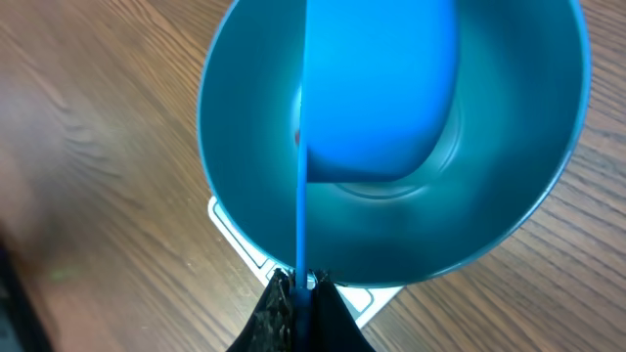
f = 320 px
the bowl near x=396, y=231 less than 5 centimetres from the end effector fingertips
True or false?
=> False.
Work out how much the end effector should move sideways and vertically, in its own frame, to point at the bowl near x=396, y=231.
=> Right: 4.7 centimetres; down: 2.9 centimetres.
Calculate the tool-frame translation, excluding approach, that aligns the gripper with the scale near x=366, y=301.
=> Right: 3.6 centimetres; down: 9.0 centimetres.
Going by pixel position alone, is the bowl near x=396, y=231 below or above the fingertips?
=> Above.
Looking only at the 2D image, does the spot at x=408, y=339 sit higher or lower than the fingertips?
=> Lower.
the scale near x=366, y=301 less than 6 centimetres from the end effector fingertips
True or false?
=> False.
